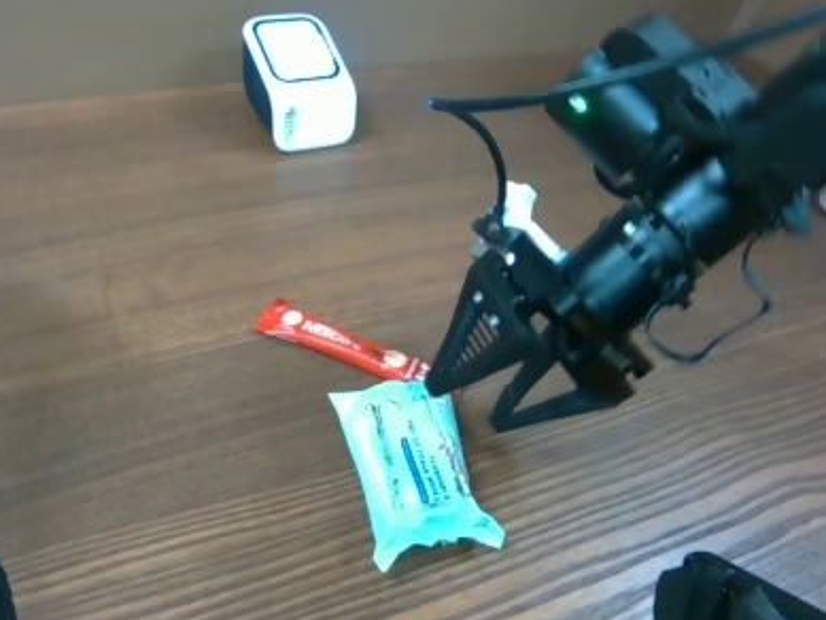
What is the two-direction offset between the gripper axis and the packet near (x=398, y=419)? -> 1.3 in to the right, 6.3 in down
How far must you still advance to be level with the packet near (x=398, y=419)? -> approx. 11.6 in
